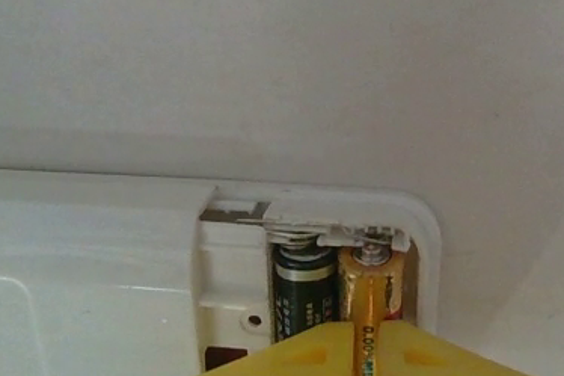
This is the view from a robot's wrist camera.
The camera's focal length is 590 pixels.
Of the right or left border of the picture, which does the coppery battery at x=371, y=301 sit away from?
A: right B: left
B

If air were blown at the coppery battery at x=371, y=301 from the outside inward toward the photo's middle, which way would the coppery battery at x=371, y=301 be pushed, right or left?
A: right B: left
B

